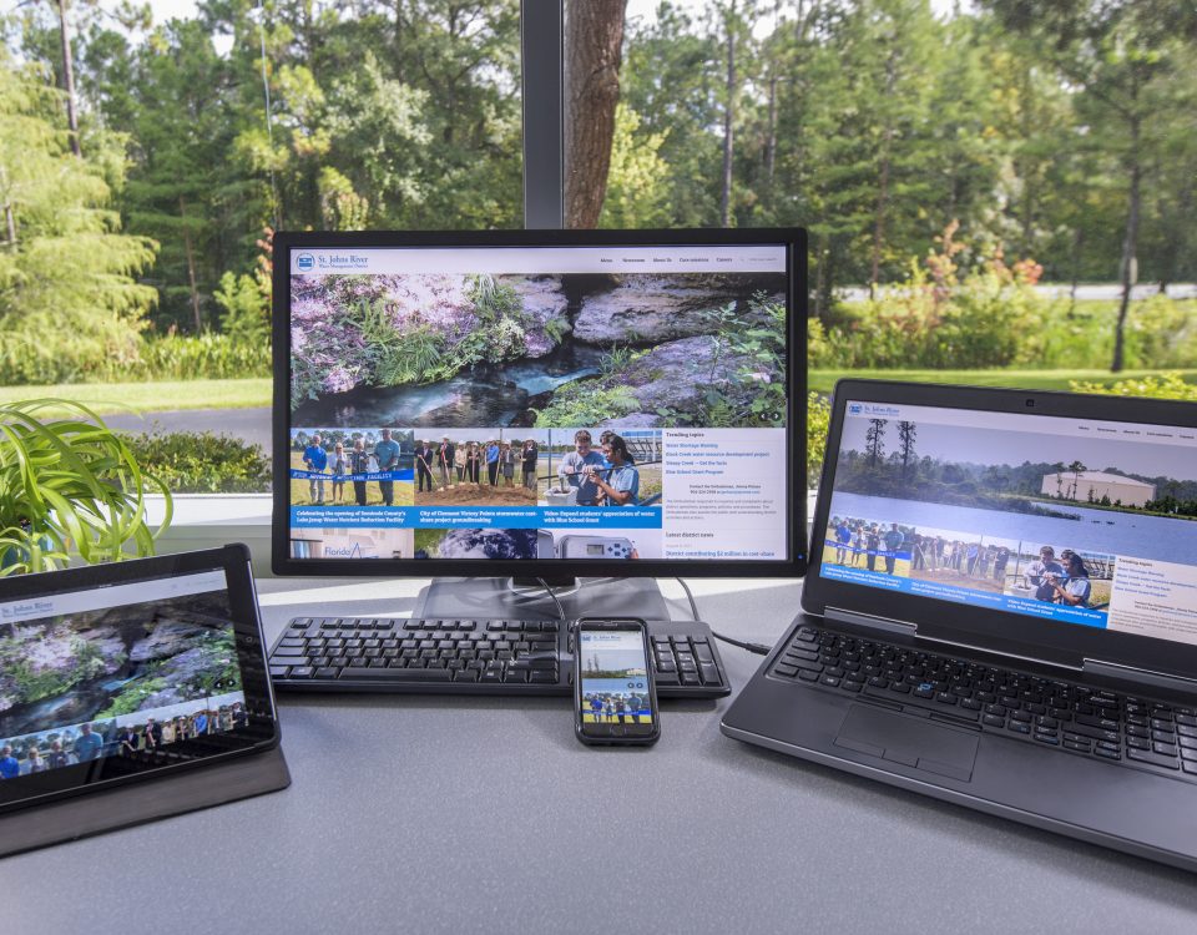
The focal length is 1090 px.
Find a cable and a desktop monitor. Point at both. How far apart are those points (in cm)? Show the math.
Cable: at (720, 636), depth ≈ 114.4 cm
Desktop monitor: at (539, 402), depth ≈ 108.8 cm
Difference across the image ≈ 30.6 cm
Depth difference = 114.4 − 108.8 = 5.6 cm
Straight-line distance = √(difference across the image² + depth difference²) = √(30.6² + 5.6²) = 31.1 cm
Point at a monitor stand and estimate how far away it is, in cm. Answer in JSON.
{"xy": [539, 599], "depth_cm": 119.7}
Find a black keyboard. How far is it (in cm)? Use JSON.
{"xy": [475, 655], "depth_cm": 103.6}
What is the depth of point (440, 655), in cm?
103.5
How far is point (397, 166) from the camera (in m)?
1.57
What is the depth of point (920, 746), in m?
0.89
